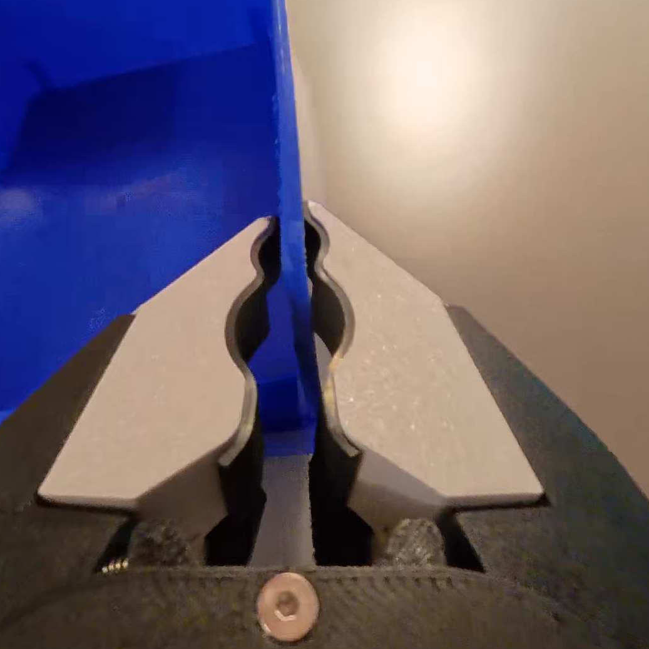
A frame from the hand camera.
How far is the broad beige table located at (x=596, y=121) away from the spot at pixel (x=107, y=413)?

Looks like 26 cm.

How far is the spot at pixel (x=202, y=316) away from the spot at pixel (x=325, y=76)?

Looks like 25 cm.

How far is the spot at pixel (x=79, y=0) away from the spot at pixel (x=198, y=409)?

Looks like 33 cm.

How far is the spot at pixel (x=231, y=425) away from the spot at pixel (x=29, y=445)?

Looks like 3 cm.

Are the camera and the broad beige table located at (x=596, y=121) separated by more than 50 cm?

no

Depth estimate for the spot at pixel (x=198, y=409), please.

That's 8 cm.

